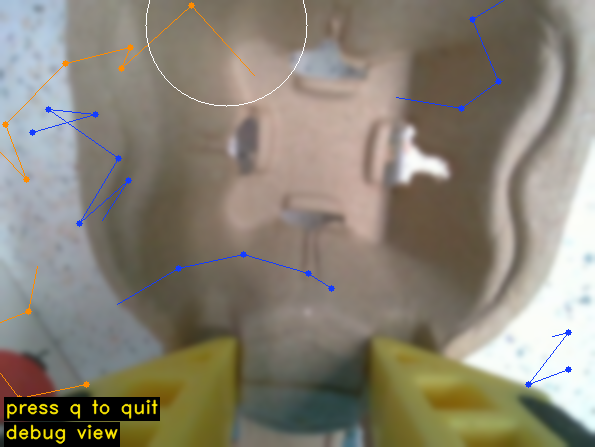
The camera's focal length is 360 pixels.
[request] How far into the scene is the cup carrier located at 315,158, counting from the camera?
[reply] 11.6 centimetres.
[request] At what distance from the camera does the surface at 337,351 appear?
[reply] 8.3 centimetres.
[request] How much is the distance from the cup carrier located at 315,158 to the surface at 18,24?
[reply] 11.7 centimetres.
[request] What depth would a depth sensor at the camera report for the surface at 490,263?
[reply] 7.8 centimetres.
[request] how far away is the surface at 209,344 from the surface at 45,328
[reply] 11.7 centimetres.
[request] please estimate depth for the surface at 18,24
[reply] 12.8 centimetres.
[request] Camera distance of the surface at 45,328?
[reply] 15.7 centimetres.
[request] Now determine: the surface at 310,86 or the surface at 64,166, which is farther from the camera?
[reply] The surface at 64,166.
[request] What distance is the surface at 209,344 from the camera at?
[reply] 8.4 centimetres.
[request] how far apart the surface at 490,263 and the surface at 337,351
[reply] 3.9 centimetres.
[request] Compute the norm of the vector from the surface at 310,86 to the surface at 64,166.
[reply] 10.1 centimetres.
